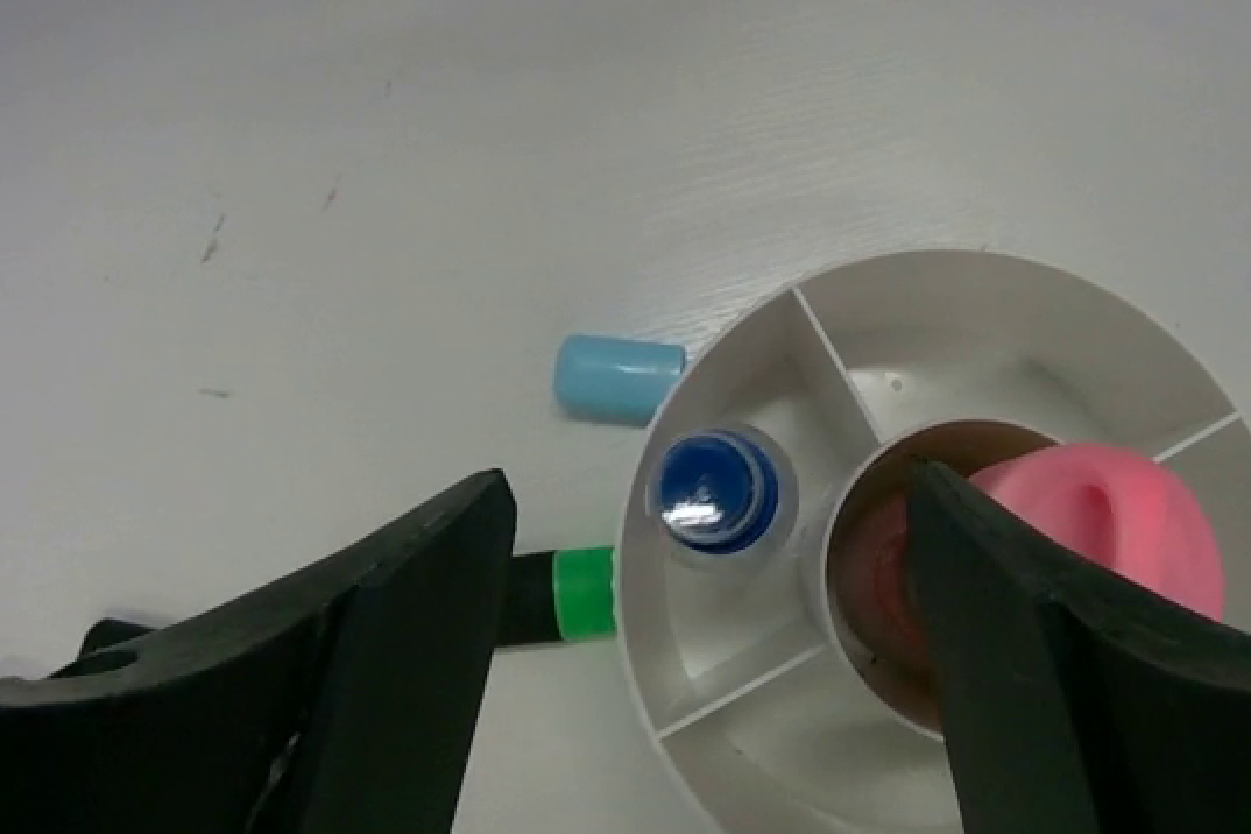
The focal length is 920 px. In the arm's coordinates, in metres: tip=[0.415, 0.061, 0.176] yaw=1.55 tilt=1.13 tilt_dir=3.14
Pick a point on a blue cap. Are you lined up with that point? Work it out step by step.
Blue cap: at (609, 380)
Going straight down, the gripper lands at: (713, 496)
Offset right in the picture ≈ -0.041 m
Offset up in the picture ≈ 0.051 m
Picture right, in the arm's axes = (cos(yaw), sin(yaw)) = (cos(1.55), sin(1.55)) = (0.021, 1.000)
Picture up, in the arm's axes = (-sin(yaw), cos(yaw)) = (-1.000, 0.021)
Move = offset right × picture right + offset up × picture up = -0.041 × (0.021, 1.000) + 0.051 × (-1.000, 0.021) = (-0.052, -0.040) m
New position = tip + move = (0.415, 0.061) + (-0.052, -0.040) = (0.363, 0.021) m
Distance to move = √((-0.052)² + (-0.040)²) = 0.066 m
Lined up (within 0.02 m)? 0.066 ≥ 0.02, so no
